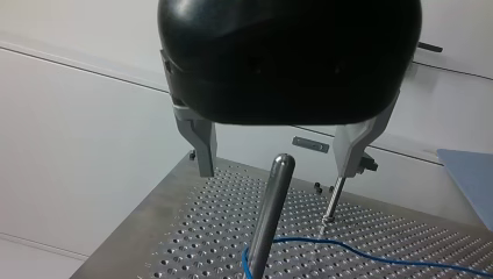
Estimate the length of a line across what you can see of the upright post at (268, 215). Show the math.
Actual span ≈ 1.1 cm
Endpoints: (260, 213), (278, 218)
Span in the image = √((278 - 260)² + (218 - 213)²) = 19 px
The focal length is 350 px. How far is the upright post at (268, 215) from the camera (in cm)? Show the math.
Depth = focal length × actual span / span in the image = 350 × 1.1 / 19 = 20.3 cm
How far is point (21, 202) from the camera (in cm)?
122.6
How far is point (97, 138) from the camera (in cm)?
113.8
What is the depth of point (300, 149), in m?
1.094
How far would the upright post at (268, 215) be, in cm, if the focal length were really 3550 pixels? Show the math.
Depth = focal length × actual span / span in the image = 3550 × 1.1 / 19 = 205.5 cm
